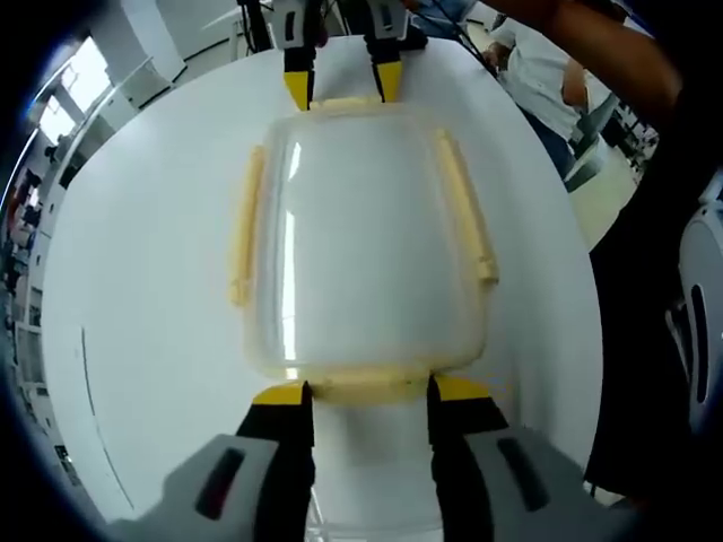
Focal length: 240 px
distance from camera to the spot at pixel (x=360, y=146)? Give it in m.
0.161
From the camera, how far is the spot at pixel (x=554, y=381)? Give it in m.
0.113
So is the spot at pixel (x=324, y=404) further from the camera than 0.2 m, would you say?
No.
Estimate depth: the spot at pixel (x=360, y=86). Give it in m.
0.187
depth of the spot at pixel (x=423, y=70)
Give it in m.
0.199
From this vantage point, how far off is the spot at pixel (x=250, y=388)? Give it in m.
0.119
